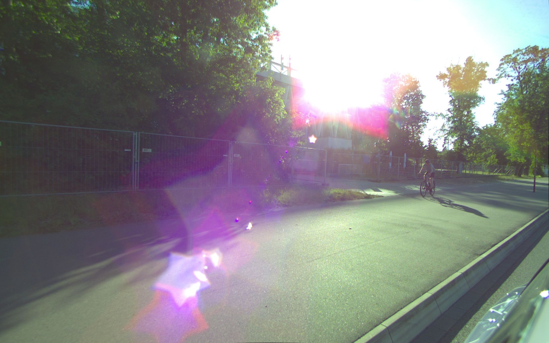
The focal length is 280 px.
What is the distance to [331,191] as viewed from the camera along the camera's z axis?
11767 millimetres

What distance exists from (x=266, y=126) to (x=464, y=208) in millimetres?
8251

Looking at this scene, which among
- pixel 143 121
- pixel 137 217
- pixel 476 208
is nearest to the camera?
pixel 137 217

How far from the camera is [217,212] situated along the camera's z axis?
698 cm

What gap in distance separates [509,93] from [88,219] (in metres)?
67.8

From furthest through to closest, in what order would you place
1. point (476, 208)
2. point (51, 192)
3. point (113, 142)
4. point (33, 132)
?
1. point (113, 142)
2. point (476, 208)
3. point (33, 132)
4. point (51, 192)

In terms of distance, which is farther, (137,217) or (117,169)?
(117,169)

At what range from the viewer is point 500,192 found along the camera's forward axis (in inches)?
604

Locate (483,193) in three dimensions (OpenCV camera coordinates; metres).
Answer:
(10.93, 1.24, 14.61)

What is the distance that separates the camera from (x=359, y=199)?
10393 millimetres

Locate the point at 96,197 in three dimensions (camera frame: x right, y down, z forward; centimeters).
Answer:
(-485, 77, 790)

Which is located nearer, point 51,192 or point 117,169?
point 51,192

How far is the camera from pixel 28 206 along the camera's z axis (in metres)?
6.09

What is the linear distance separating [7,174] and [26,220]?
4.19 m

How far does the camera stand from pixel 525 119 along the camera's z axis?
48805mm

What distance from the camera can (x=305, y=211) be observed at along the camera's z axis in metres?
7.63

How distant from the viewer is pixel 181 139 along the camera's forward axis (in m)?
12.0

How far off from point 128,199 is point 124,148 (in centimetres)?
386

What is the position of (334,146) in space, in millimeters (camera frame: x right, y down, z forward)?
(6839, -2239, 30341)

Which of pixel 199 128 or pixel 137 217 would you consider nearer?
pixel 137 217

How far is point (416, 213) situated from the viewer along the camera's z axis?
25.7 ft

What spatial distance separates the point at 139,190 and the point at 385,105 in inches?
2423

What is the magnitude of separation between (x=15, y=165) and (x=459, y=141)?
2245 inches
